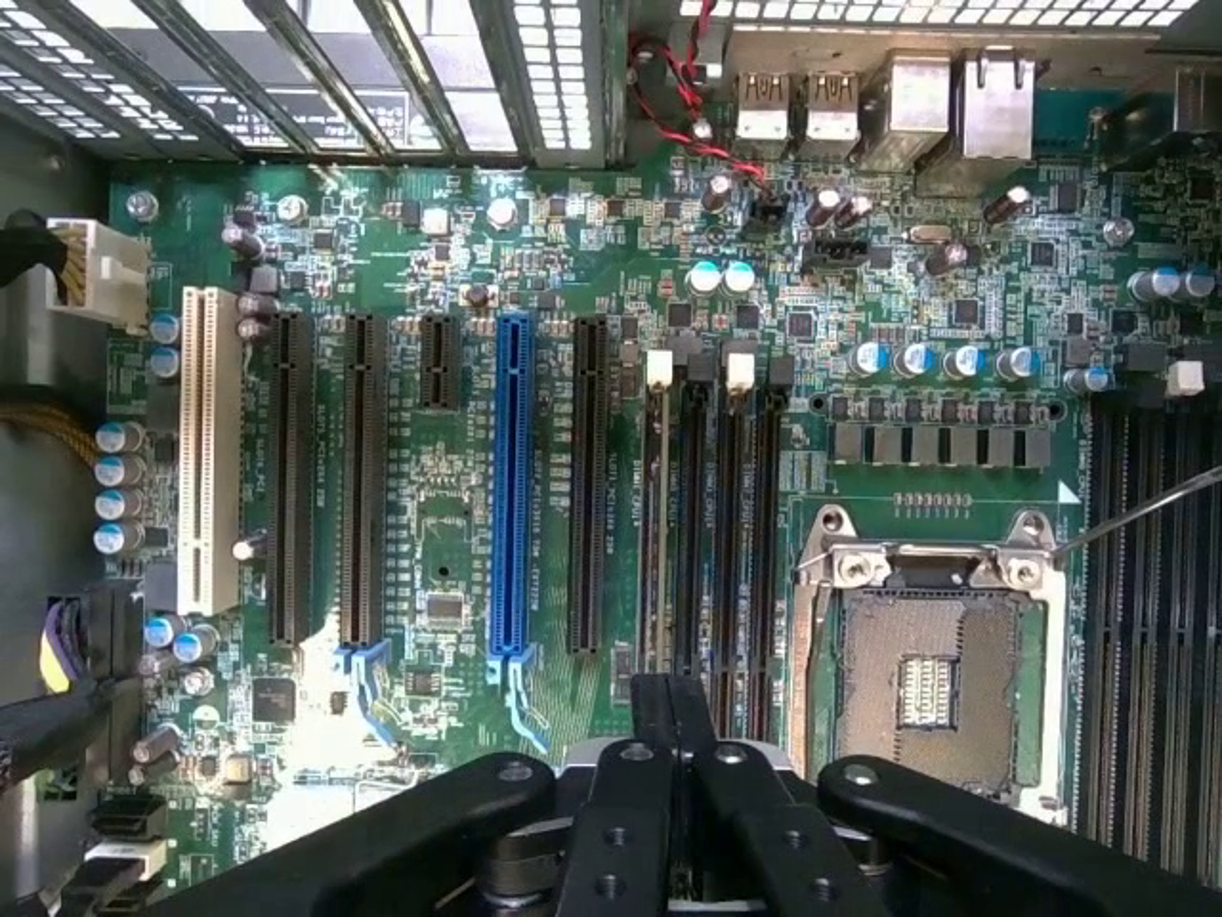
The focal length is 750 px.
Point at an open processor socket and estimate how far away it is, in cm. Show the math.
Pixel: (930, 658)
Edge pixels: (790, 659), (1063, 667)
Span in pixels = √((1063 − 790)² + (667 − 659)²) = 273 px
Physical span ≈ 7.7 cm
Depth = focal length × physical span ÷ span in pixels = 750 × 7.7 ÷ 273 = 21.2 cm
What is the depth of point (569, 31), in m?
0.140
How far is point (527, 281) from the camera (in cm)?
20.8
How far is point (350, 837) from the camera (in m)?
0.084
